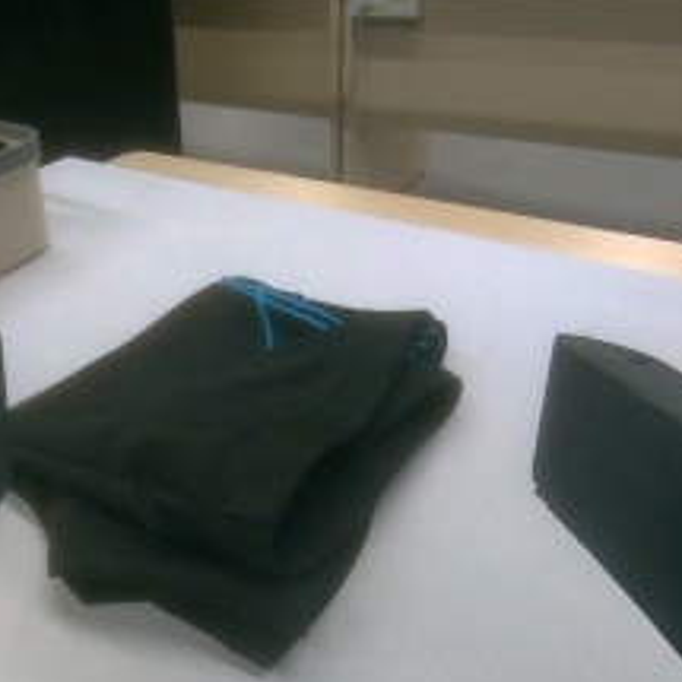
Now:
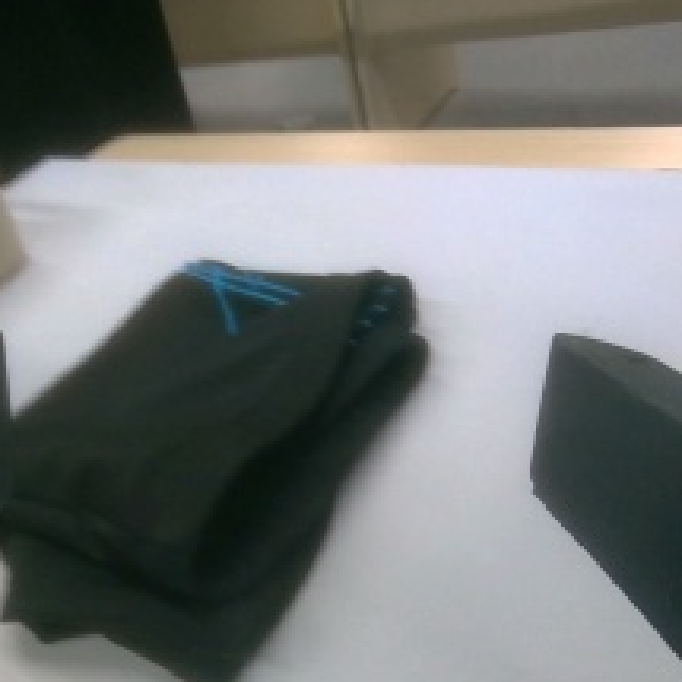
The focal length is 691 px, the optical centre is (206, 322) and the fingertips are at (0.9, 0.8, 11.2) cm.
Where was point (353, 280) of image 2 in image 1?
[399, 317]
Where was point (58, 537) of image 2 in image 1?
[112, 505]
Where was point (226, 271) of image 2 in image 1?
[269, 290]
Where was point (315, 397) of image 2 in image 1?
[369, 413]
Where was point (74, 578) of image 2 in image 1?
[128, 544]
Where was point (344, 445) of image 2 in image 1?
[385, 461]
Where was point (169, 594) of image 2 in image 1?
[235, 568]
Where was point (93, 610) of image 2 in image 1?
[150, 575]
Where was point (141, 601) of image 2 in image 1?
[203, 572]
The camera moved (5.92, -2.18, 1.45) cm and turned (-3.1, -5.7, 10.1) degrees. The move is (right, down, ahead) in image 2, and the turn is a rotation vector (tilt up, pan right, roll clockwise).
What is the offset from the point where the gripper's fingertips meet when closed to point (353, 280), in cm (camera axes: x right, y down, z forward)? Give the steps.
Same point in image 1: (399, 317)
Lens distortion: small
Without the rotation = (399, 317) rotated by (3.1, 5.7, -10.1) degrees = (468, 238)
Parallax in x = 468 − 353 = 115 px
Pixels from centre = 468 − 206 = 262 px
Depth = (focal length × move right − pixels from centre × move ahead) / parallax = (691 × 5.92 − 262 × 1.45) / 115 = (4090.72 − 379.9) / 115 = 3710.82 / 115 = 32.3 cm
Right of the camera = (x − centre x) × depth / focal length = (353 − 206) × 32.3 / 691 = 6.9 cm
Down from the camera = (y − centre y) × depth / focal length = (280 − 322) × 32.3 / 691 = -2.0 cm
From the fingertips = (right, down, depth) − fingertips = (6.9, -2.0, 32.3) − (0.9, 0.8, 11.2) = (6.0, -2.8, 21.1) cm
Is that point where the fingertips would close? no
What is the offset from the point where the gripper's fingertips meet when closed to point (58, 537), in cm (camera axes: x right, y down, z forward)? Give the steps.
Same point in image 1: (112, 505)
Lens distortion: small
Without the rotation = (112, 505) rotated by (3.1, 5.7, -10.1) degrees = (211, 472)
Parallax in x = 211 − 58 = 153 px
Pixels from centre = 211 − 206 = 5 px
Depth = (focal length × move right − pixels from centre × move ahead) / parallax = (691 × 5.92 − 5 × 1.45) / 153 = (4090.72 − 7.25) / 153 = 4083.47 / 153 = 26.7 cm
Right of the camera = (x − centre x) × depth / focal length = (58 − 206) × 26.7 / 691 = -5.7 cm
Down from the camera = (y − centre y) × depth / focal length = (537 − 322) × 26.7 / 691 = 8.3 cm
From the fingertips = (right, down, depth) − fingertips = (-5.7, 8.3, 26.7) − (0.9, 0.8, 11.2) = (-6.6, 7.5, 15.5) cm
Is that point where the fingertips would close? no
